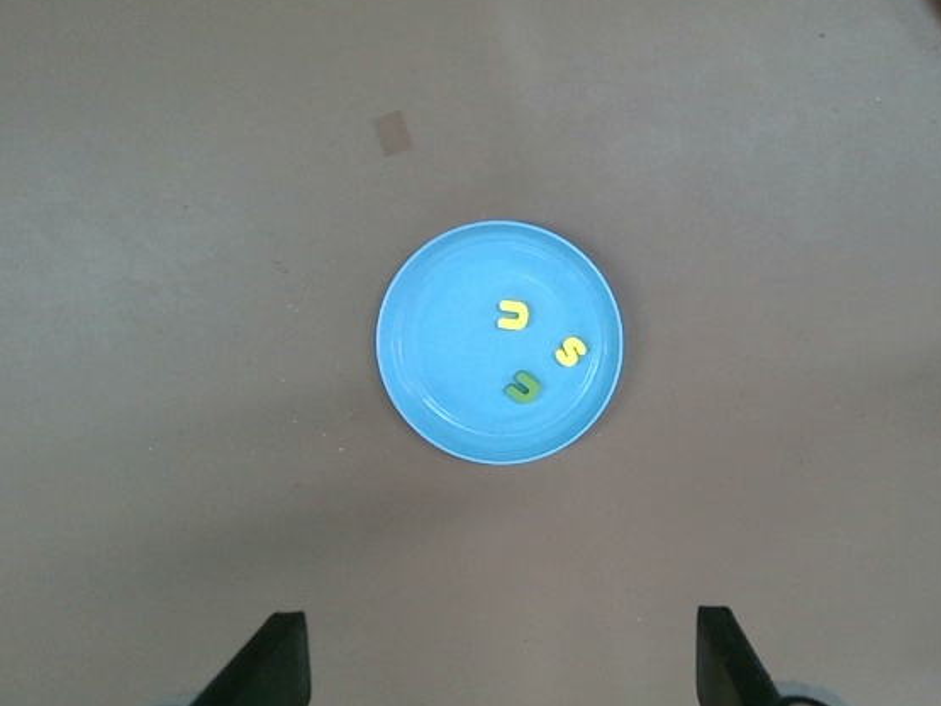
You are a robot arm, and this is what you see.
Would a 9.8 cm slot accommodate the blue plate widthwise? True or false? False
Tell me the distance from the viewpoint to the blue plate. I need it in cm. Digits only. 54.7
